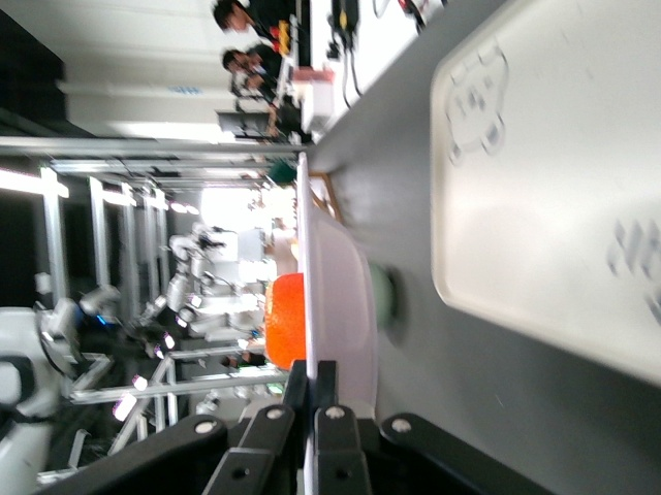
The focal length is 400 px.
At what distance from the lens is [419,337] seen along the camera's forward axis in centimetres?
55.9

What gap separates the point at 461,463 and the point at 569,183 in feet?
0.815

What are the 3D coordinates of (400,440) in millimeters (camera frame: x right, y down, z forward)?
(17, 50, 104)

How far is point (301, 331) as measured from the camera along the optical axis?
8.81 inches

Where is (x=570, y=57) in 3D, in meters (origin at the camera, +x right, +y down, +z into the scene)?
(0.166, -0.135, 0.277)

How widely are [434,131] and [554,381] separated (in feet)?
1.011

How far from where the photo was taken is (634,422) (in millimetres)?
238

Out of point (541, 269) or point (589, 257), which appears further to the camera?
point (541, 269)

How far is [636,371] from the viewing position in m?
0.233

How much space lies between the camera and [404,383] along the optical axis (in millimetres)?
618

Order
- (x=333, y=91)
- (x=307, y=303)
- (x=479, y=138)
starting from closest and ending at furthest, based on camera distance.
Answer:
1. (x=307, y=303)
2. (x=479, y=138)
3. (x=333, y=91)

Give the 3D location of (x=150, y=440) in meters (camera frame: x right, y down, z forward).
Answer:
(-0.048, 0.051, 0.104)

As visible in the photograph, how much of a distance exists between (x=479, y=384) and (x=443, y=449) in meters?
0.343

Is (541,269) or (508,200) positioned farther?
(508,200)

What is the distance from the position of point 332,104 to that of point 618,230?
992 mm

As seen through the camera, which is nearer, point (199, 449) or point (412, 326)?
point (199, 449)

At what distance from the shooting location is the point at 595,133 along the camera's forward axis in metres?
0.257

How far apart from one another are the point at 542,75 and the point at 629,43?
0.071 metres

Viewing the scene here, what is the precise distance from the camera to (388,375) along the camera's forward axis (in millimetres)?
689

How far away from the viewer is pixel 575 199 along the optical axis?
0.273m

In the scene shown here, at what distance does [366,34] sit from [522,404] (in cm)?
73.6

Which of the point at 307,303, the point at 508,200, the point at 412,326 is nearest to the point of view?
the point at 307,303

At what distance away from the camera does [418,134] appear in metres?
0.541
